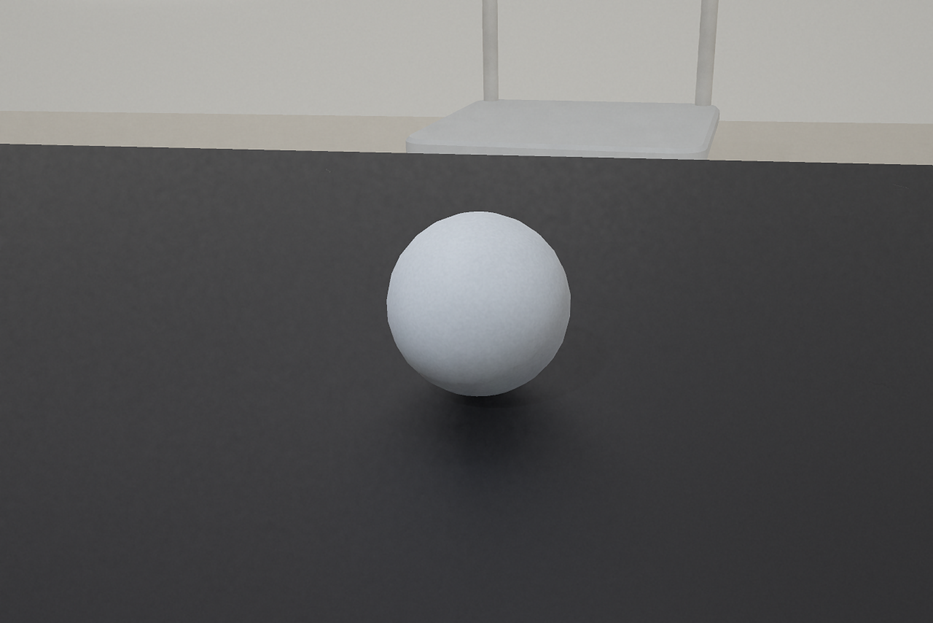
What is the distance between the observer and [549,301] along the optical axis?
0.658 feet

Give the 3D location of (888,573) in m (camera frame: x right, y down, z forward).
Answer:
(0.070, 0.044, 0.153)

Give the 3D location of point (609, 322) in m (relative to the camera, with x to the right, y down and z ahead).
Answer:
(0.040, 0.003, 0.260)

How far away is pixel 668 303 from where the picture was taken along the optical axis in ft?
0.90

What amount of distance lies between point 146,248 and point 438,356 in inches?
7.14

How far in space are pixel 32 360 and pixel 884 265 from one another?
0.854 ft

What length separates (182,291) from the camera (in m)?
0.29

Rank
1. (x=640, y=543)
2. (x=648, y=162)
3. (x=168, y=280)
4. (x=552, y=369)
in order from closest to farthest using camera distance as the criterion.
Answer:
(x=640, y=543) < (x=552, y=369) < (x=168, y=280) < (x=648, y=162)

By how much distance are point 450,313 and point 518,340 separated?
0.02m

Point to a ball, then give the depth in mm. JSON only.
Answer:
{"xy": [478, 303], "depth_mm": 194}

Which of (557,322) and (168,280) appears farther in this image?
(168,280)

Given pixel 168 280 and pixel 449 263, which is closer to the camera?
pixel 449 263

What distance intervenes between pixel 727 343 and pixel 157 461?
14.5 centimetres

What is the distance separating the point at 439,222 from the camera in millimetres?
209

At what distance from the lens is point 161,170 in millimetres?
467

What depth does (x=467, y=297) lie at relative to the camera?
19.4 cm

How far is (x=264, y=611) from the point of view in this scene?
148mm

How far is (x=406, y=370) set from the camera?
233mm
